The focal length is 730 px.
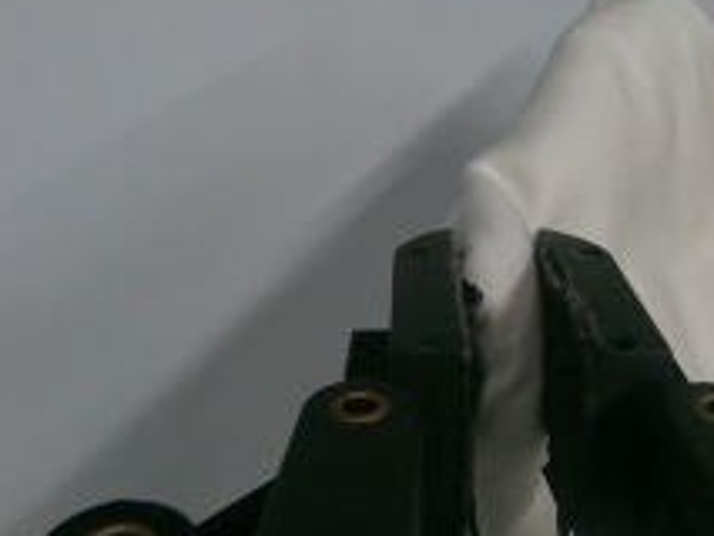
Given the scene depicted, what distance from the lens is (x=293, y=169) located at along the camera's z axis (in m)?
0.20

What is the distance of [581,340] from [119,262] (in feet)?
0.41

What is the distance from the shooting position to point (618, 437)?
0.242 feet

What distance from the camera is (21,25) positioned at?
0.692 ft

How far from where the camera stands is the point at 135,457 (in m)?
0.15

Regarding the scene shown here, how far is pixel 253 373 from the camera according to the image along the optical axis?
16.3 centimetres

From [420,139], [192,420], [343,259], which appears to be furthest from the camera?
[420,139]

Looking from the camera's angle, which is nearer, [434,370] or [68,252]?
[434,370]

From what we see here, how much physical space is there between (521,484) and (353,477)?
0.119 ft

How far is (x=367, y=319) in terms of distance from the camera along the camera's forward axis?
174 mm

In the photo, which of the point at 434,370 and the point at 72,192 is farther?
the point at 72,192

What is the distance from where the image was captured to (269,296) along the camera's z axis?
174 mm

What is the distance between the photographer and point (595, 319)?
0.256 feet

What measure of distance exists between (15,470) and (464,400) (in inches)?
4.18

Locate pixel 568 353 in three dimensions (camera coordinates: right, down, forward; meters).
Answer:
(0.024, 0.010, 0.081)

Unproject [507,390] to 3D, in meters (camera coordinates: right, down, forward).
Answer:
(0.019, 0.015, 0.090)

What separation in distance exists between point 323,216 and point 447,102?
59mm

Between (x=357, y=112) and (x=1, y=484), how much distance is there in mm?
126

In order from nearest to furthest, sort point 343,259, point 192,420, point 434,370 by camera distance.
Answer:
point 434,370 < point 192,420 < point 343,259

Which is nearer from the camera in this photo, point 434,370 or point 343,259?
point 434,370

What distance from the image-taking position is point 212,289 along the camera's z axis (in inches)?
6.81

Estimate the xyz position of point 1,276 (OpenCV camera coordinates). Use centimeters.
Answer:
(-7.7, 0.2, 16.9)
